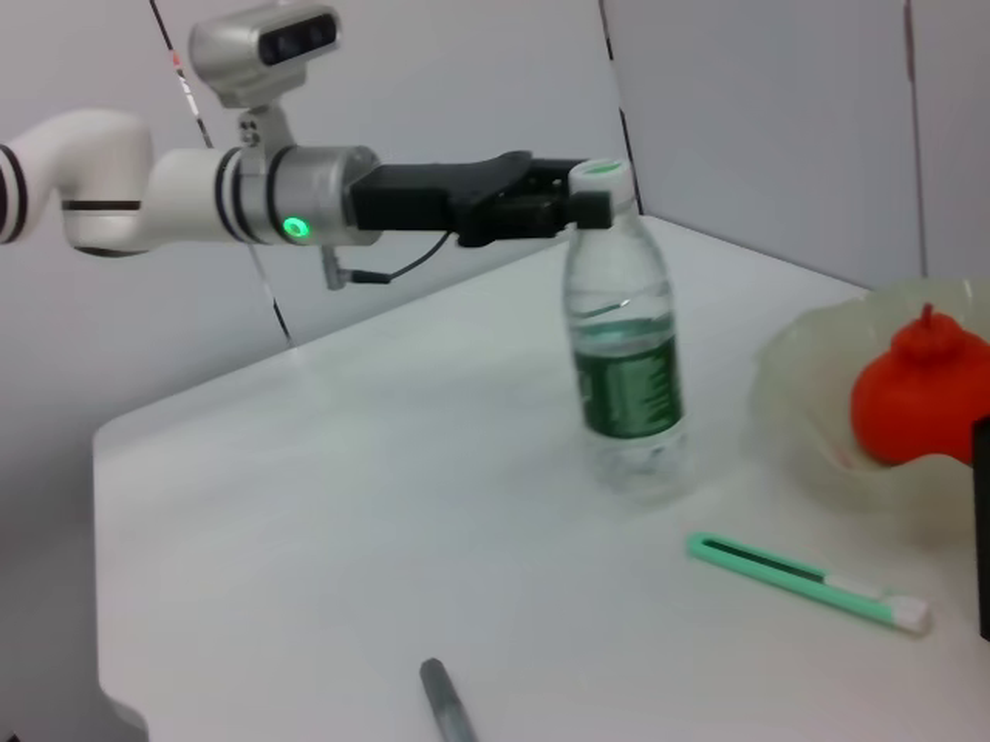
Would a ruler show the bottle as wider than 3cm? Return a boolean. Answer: true
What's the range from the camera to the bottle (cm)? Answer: roughly 49.0cm
